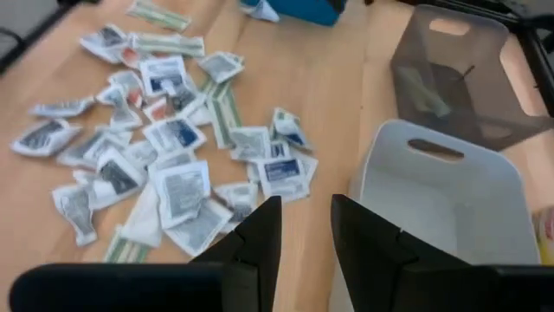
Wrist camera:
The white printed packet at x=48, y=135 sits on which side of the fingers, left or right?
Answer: left
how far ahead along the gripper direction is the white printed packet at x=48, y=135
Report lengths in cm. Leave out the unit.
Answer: 17.4
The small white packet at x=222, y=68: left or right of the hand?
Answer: left
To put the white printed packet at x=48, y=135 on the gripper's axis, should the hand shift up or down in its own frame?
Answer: down
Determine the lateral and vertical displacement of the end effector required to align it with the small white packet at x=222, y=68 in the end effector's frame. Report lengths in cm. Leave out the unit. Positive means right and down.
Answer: -8.5, -3.7
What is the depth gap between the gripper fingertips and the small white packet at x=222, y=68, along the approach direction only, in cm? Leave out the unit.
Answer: 28.3
